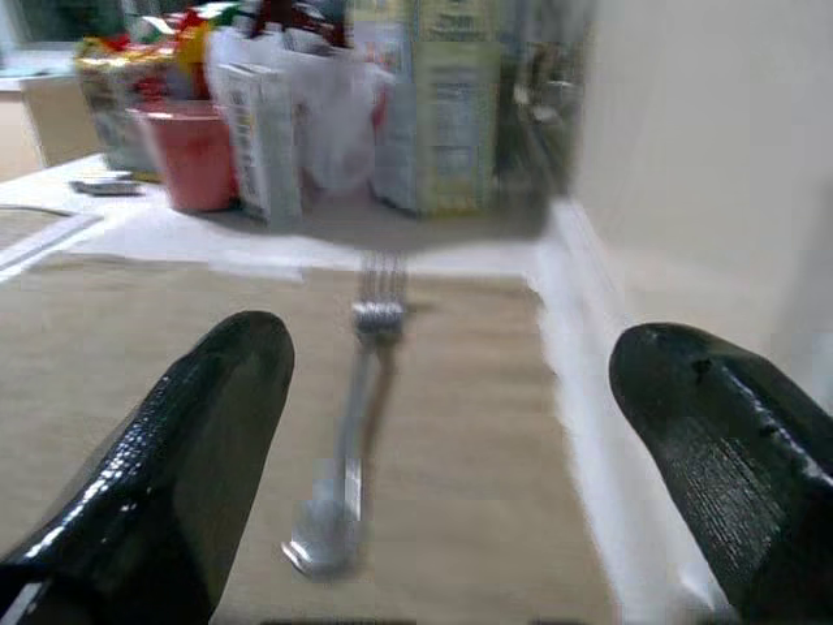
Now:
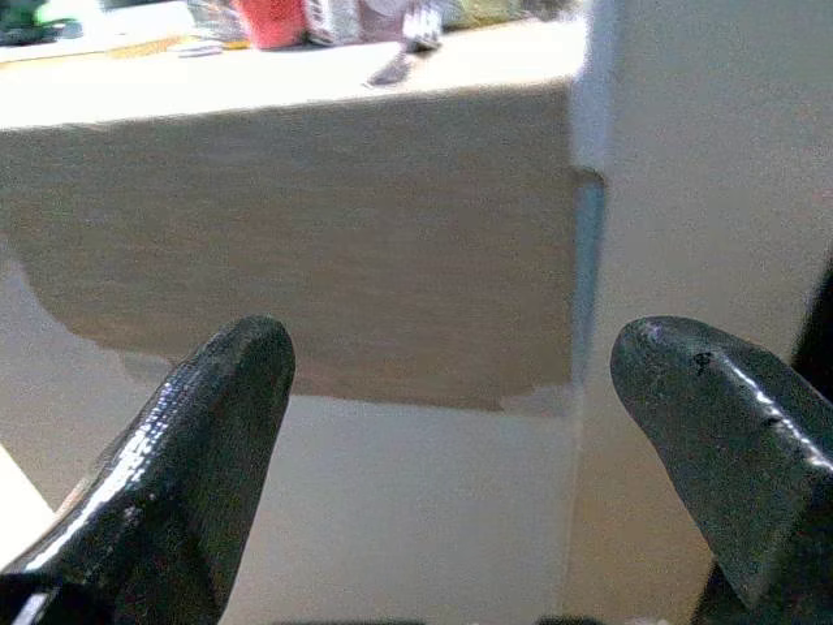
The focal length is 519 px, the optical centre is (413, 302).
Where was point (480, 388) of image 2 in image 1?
out of view
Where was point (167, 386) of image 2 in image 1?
on the gripper
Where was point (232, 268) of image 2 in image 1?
out of view
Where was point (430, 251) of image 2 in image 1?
out of view
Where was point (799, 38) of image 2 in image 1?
out of view
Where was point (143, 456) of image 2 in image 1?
on the gripper
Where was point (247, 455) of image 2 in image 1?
on the gripper
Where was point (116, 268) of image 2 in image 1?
out of view
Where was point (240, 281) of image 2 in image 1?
out of view
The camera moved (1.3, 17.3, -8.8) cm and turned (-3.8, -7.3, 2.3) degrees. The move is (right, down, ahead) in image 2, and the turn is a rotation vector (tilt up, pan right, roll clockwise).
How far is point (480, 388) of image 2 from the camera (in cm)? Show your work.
In image 1: out of view, so can't triangulate
Estimated depth ≈ 31.6 cm
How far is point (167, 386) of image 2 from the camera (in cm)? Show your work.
In image 1: it moves with the camera, so can't triangulate
Estimated depth ≈ 7.0 cm
